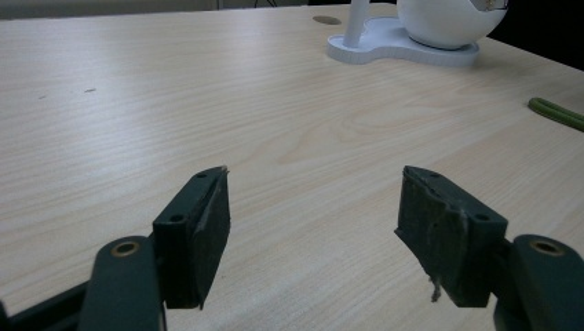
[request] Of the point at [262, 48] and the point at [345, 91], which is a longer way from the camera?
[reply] point at [262, 48]
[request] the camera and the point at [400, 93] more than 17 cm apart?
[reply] Yes
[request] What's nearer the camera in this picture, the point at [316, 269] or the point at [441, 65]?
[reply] point at [316, 269]
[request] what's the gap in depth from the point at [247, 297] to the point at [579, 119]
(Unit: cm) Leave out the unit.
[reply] 16.3
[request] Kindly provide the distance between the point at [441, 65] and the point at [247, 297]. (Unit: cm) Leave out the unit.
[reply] 38.6
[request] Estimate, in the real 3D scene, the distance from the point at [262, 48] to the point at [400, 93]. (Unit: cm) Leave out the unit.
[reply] 17.1
